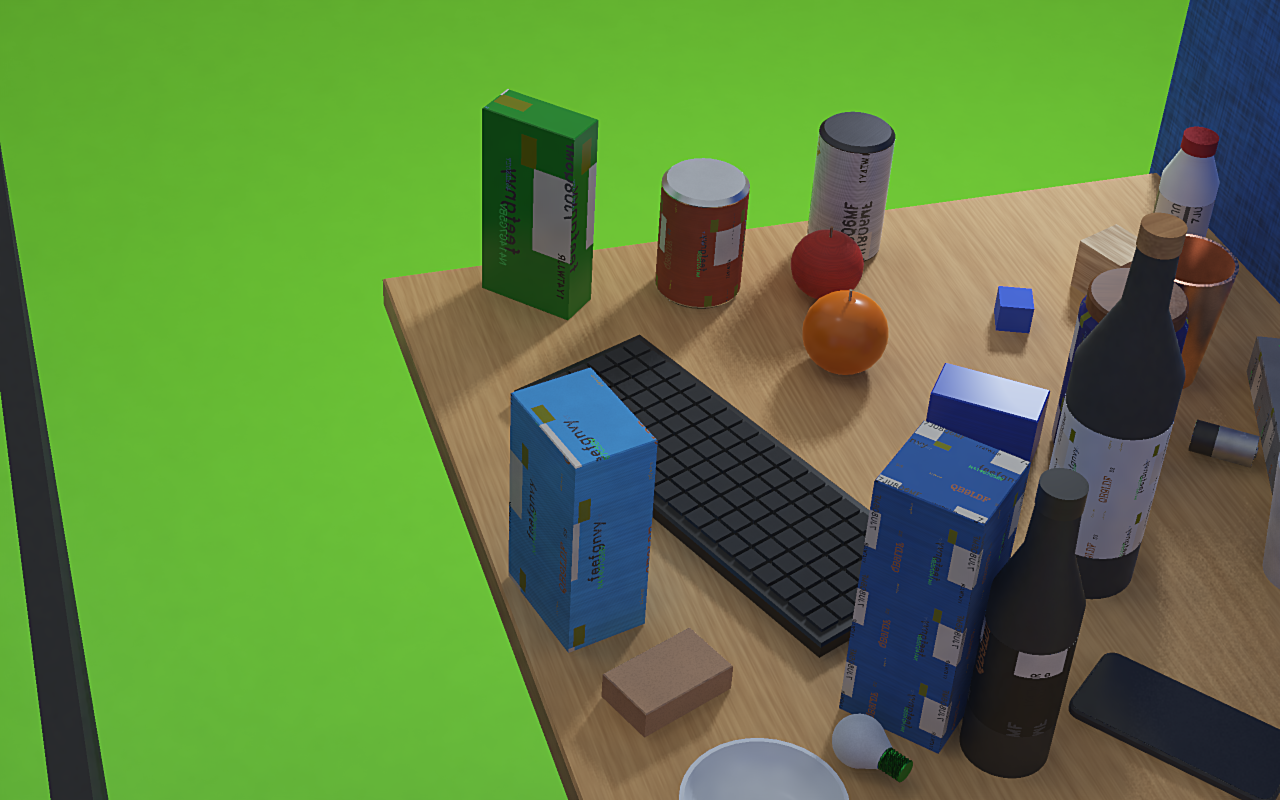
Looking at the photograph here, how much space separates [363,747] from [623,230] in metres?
1.177

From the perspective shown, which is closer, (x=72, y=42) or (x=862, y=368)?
(x=862, y=368)

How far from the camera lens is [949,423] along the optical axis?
1.616 meters

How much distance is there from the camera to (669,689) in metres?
1.385

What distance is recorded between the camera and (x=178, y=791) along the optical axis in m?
2.401

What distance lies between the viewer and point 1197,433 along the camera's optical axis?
1.633 metres

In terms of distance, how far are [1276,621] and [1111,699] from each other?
6.56 inches

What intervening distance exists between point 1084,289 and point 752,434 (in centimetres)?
38.4

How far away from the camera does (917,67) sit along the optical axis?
3850 millimetres

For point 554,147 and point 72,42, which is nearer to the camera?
point 554,147

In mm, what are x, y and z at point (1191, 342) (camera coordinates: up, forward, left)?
(47, 1675, -447)

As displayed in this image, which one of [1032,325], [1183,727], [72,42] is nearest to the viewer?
[1183,727]

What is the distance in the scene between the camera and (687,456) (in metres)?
1.588

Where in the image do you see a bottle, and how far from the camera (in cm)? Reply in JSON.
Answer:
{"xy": [1028, 637], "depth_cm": 129.0}

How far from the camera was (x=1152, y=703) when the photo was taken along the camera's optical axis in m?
1.418

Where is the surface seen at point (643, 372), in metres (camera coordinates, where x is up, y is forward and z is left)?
(0.022, 1.673, -0.003)

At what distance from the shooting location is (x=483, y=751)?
2473 millimetres

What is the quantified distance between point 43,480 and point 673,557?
494mm

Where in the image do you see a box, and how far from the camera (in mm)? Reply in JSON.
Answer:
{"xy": [538, 203], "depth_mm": 1693}
